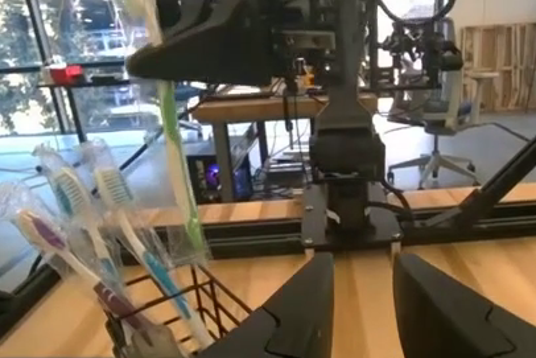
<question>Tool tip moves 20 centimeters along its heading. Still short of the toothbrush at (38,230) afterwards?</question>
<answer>no</answer>
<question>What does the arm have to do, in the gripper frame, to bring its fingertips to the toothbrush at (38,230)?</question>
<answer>166 millimeters to the left, 43 millimeters down, 109 millimeters forward</answer>
